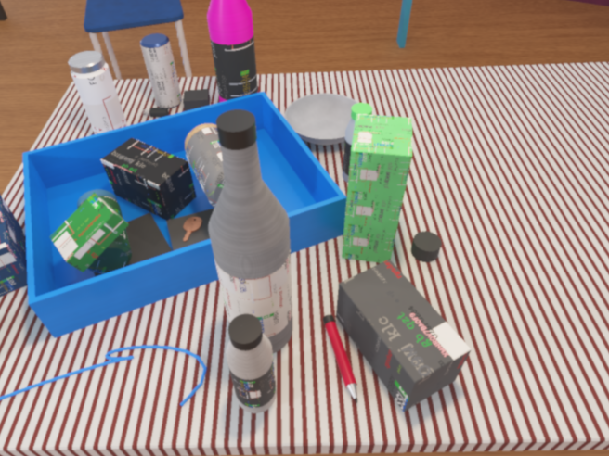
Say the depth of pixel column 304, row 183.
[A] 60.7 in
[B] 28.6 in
B
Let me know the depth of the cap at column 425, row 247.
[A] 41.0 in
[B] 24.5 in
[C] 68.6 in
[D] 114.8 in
B
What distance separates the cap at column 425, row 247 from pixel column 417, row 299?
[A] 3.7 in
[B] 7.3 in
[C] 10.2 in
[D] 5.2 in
D
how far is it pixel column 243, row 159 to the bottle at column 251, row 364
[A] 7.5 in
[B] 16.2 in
A
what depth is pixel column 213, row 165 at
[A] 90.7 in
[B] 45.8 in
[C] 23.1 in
C
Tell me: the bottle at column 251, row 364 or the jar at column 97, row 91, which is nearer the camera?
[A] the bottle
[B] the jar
A
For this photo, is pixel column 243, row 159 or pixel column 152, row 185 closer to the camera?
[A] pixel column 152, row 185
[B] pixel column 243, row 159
B
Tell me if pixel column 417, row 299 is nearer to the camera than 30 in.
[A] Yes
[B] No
A
